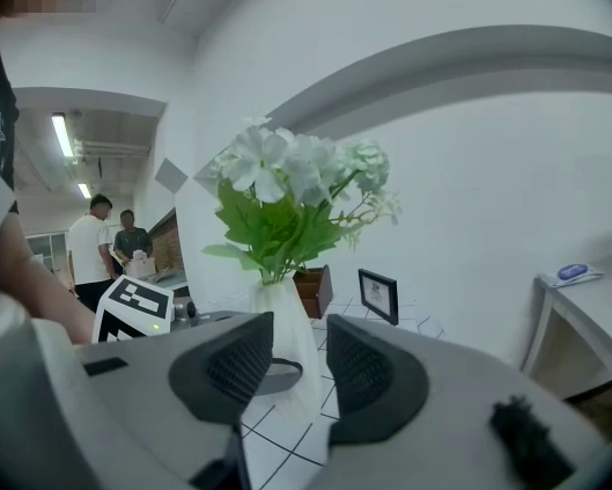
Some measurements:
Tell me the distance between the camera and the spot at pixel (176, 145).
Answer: about 87.9 centimetres
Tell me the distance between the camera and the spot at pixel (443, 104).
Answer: about 35.7 centimetres
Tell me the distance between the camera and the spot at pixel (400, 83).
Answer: about 40.3 centimetres
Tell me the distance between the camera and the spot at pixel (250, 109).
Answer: about 59.4 centimetres
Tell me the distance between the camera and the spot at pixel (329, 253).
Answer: about 69.6 centimetres
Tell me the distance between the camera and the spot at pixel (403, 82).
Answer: about 39.8 centimetres
